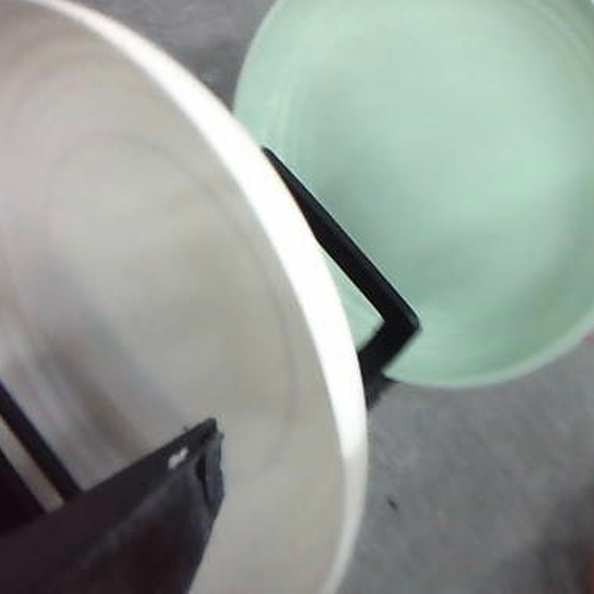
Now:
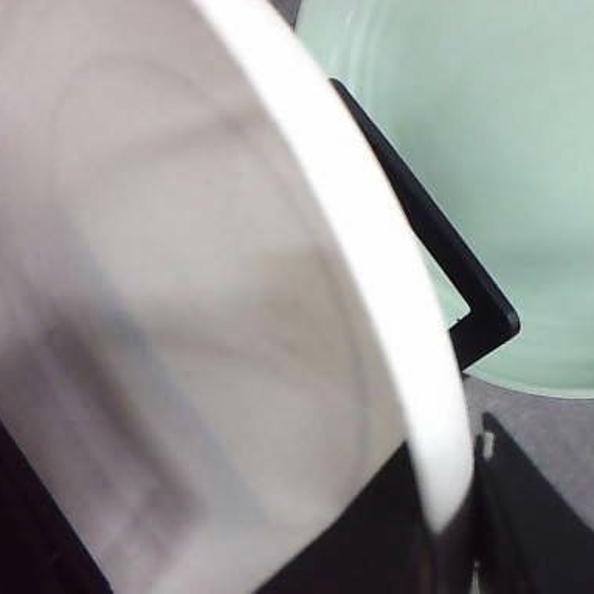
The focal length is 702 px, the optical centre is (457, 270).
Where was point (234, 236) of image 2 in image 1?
[196, 250]
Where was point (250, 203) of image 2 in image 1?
[206, 225]
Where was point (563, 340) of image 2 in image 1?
[462, 342]
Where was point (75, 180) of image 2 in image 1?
[72, 224]
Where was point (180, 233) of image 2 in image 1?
[155, 253]
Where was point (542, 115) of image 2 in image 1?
[431, 167]
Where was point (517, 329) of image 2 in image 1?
[417, 328]
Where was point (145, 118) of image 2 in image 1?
[128, 173]
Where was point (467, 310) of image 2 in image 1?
[382, 323]
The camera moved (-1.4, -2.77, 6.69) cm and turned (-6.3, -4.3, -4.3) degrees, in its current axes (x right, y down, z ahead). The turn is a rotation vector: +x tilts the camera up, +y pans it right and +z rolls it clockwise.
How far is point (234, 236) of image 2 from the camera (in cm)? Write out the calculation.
Same point in image 1: (196, 250)
Lens distortion: small
Without the rotation = (196, 250) rotated by (6.3, 4.3, 4.3) degrees = (257, 156)
Parallax in y = 156 - 236 = -80 px
Pixels from centre = 156 - 270 = -114 px
Depth = (focal length × move down - pixels from centre × move ahead) / parallax = (702 × (-2.77) - (-114) × 6.69) / (-80) = (-1944.54 - (-762.66)) / (-80) = -1181.88 / (-80) = 14.8 cm
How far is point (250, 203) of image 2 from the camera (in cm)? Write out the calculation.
Same point in image 1: (206, 225)
Lens distortion: small
Without the rotation = (206, 225) rotated by (6.3, 4.3, 4.3) degrees = (268, 132)
Parallax in y = 132 - 203 = -71 px
Pixels from centre = 132 - 270 = -138 px
Depth = (focal length × move down - pixels from centre × move ahead) / parallax = (702 × (-2.77) - (-138) × 6.69) / (-71) = (-1944.54 - (-923.22)) / (-71) = -1021.32 / (-71) = 14.4 cm
